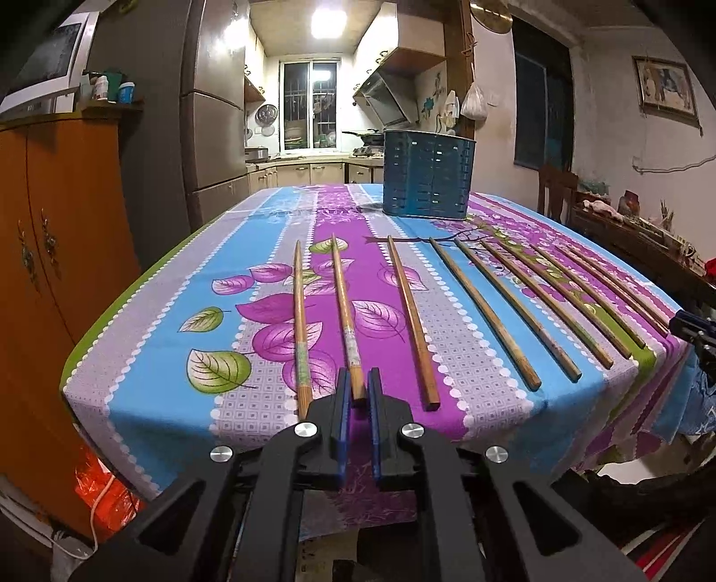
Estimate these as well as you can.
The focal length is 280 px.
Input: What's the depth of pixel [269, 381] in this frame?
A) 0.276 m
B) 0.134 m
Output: B)
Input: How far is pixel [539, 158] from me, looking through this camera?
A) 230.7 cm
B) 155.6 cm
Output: B)
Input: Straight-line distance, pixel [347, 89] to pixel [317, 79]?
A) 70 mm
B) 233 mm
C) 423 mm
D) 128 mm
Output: C)
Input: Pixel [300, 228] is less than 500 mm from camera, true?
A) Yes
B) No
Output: A)
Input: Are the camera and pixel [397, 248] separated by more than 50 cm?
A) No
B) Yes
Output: A)
